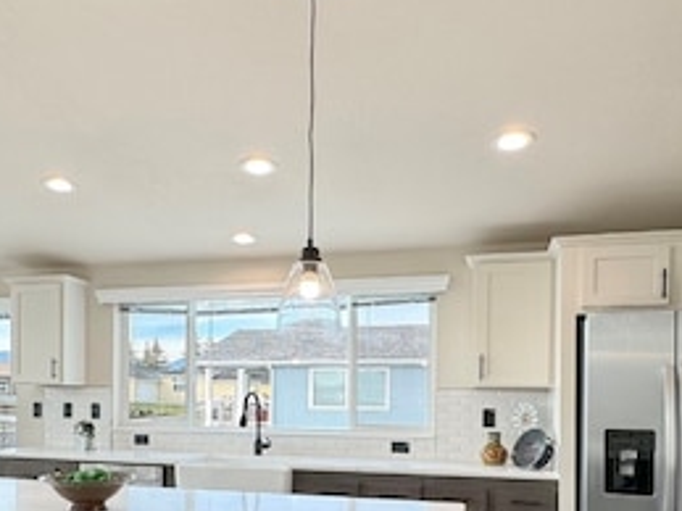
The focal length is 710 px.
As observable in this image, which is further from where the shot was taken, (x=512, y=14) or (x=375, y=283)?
(x=375, y=283)

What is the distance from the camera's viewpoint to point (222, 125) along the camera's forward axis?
128 inches

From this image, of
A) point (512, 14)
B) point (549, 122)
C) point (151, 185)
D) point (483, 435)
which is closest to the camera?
point (512, 14)

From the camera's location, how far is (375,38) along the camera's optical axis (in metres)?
2.63

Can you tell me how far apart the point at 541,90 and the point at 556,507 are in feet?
7.16

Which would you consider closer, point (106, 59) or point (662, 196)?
point (106, 59)

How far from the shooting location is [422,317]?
4.99 metres

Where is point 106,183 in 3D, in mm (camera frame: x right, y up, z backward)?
(-1286, 368, -3904)

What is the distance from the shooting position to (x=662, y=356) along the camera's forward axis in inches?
145

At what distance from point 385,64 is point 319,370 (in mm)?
2731

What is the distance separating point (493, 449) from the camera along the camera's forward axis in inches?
173

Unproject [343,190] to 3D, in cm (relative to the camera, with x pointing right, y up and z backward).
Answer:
(-1, 31, -399)

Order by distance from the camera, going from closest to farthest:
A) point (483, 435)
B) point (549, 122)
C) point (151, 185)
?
1. point (549, 122)
2. point (151, 185)
3. point (483, 435)

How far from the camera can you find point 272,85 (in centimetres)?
293

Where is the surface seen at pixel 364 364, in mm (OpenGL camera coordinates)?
(152, -793, -4983)

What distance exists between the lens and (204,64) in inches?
109

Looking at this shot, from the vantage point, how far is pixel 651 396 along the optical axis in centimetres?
364

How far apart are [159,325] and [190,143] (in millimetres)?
2294

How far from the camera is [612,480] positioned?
3609 millimetres

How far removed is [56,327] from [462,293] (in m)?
2.92

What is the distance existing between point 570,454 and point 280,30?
2636 millimetres

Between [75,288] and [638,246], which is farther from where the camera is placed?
[75,288]

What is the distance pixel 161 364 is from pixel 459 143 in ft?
9.70
